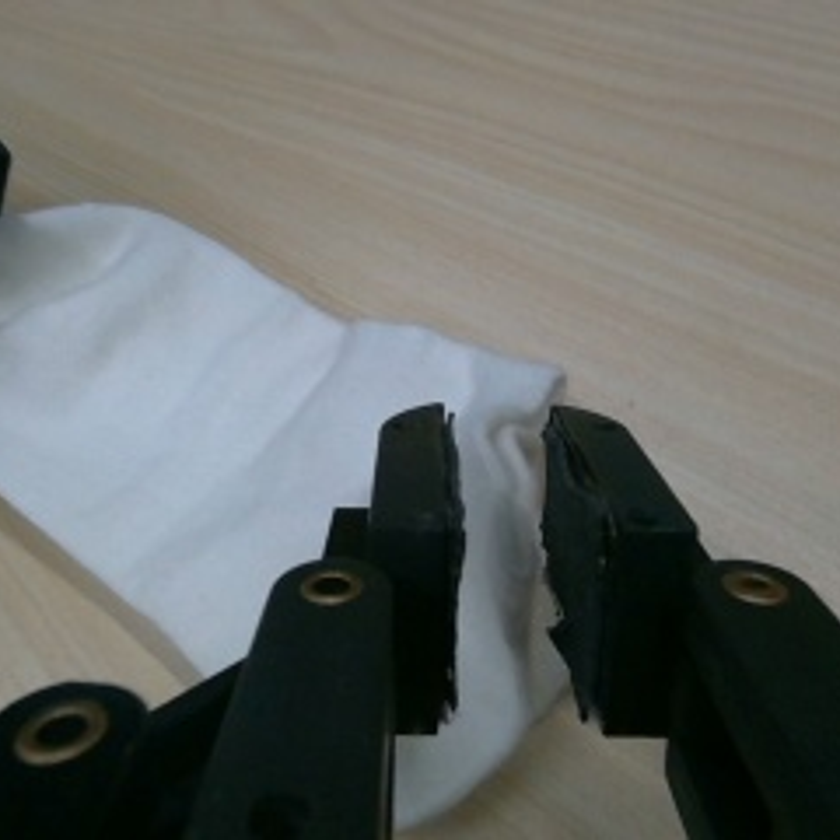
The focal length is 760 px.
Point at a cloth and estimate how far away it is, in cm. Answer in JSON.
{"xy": [166, 404], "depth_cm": 17.5}
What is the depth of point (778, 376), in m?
0.163
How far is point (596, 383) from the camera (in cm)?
17.0
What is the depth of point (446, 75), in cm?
24.1
